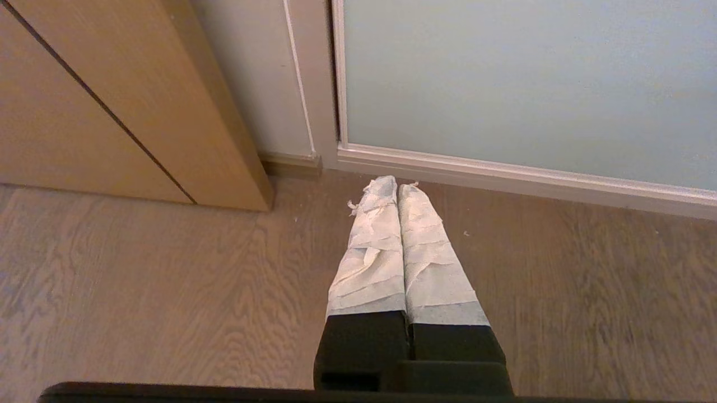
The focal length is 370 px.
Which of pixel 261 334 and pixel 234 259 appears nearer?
pixel 261 334

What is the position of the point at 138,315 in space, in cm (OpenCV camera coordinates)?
(-41.5, 20.4, 67.4)

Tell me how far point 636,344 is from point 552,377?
0.586ft

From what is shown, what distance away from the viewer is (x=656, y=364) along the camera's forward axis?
0.660 meters

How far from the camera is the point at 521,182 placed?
76.1 cm

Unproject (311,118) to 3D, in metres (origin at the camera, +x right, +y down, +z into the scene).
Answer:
(-0.089, -0.159, 0.651)

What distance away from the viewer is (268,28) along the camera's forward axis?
0.471 metres

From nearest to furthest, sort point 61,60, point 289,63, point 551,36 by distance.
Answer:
point 61,60 → point 551,36 → point 289,63

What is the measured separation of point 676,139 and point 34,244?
120.5cm

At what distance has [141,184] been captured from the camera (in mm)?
685

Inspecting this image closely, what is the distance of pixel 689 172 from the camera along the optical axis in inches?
26.64

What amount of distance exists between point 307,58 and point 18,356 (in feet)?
2.394

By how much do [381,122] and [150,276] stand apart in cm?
53.6

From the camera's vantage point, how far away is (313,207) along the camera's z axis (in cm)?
77.1

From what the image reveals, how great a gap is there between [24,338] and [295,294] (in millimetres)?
493

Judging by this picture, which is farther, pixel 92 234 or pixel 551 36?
pixel 92 234

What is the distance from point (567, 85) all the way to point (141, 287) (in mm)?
816

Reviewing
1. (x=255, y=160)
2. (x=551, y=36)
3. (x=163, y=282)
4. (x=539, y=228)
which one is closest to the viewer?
(x=551, y=36)

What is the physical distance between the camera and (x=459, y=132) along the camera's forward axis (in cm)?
66.8

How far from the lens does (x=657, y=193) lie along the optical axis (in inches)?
28.86

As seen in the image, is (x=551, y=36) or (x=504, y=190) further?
(x=504, y=190)

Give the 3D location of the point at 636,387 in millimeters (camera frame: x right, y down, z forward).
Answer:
(491, 321, 643)

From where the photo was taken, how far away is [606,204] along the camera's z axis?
30.85 inches
